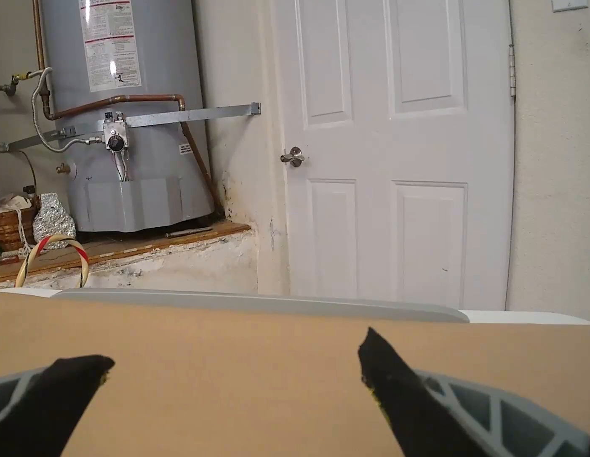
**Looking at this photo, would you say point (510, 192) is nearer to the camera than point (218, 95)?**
yep

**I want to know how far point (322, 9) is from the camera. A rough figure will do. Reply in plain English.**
The camera sees point (322, 9) at a depth of 1.2 metres.

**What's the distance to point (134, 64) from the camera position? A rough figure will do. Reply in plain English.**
Point (134, 64) sits 1.4 metres from the camera.

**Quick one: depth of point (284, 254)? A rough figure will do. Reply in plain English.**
The distance between the lens and point (284, 254) is 1.6 metres.

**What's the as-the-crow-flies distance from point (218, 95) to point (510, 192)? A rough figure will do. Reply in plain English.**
distance from point (218, 95) to point (510, 192) is roughly 1.2 metres

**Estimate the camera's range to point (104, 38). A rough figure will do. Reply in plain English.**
Point (104, 38) is at a depth of 1.4 metres.

